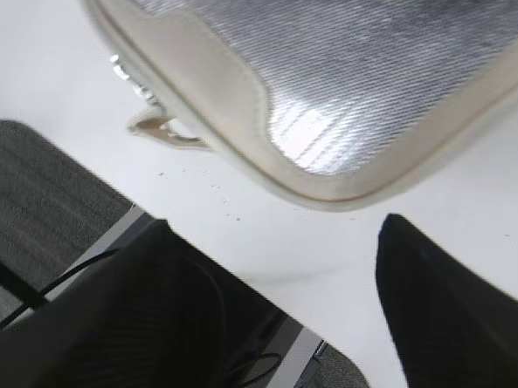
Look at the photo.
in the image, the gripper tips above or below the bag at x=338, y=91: below
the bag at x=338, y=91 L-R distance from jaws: 2 centimetres right
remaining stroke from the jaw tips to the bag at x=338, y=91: 5 centimetres
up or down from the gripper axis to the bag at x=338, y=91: up
